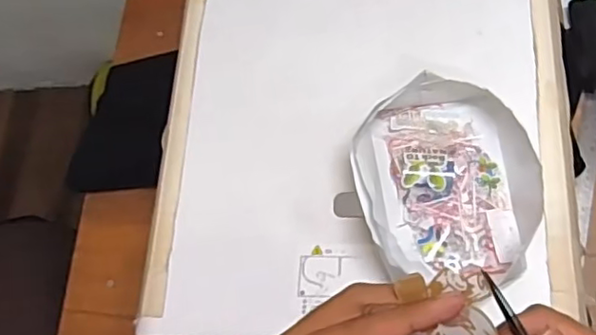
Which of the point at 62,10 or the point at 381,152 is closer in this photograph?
the point at 381,152

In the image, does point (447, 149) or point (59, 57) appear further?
point (59, 57)

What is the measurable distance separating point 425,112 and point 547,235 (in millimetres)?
163

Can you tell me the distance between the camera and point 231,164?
0.613m

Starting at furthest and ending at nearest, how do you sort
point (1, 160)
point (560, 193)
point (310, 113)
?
point (1, 160), point (310, 113), point (560, 193)

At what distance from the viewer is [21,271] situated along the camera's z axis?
110.1 centimetres

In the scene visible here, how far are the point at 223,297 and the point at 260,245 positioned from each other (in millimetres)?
57

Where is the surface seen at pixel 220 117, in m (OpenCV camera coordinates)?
(-0.077, -0.052, 0.630)

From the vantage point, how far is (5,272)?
108.0 centimetres

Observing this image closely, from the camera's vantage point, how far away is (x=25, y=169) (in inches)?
72.26

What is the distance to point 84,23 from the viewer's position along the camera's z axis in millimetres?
1883

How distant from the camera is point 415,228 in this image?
54.6 centimetres

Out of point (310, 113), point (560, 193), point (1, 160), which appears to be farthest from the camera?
point (1, 160)

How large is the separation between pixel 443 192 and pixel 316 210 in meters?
0.122

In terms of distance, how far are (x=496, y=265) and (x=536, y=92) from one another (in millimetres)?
177

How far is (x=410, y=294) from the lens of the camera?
11.02 inches

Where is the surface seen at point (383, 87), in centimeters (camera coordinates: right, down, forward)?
(8.7, -8.1, 60.5)

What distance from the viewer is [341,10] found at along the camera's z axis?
2.099 feet

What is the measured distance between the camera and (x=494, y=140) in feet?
1.835

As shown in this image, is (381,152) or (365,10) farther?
(365,10)

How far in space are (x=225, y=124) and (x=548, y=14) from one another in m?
0.356

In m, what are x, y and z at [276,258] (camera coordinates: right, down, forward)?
(-0.018, 0.084, 0.576)

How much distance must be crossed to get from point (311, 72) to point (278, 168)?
108 mm
